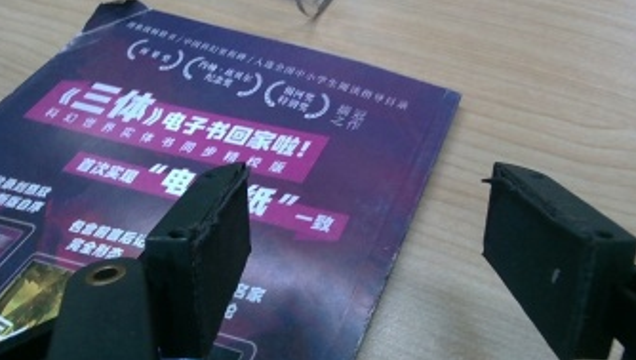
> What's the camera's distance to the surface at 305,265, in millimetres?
132 millimetres
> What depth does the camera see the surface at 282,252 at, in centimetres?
13.6 centimetres
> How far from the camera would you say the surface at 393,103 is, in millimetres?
166 millimetres
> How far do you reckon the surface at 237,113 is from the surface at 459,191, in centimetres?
9.4 centimetres
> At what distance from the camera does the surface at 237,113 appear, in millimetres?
172 millimetres
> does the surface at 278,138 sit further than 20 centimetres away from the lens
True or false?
false
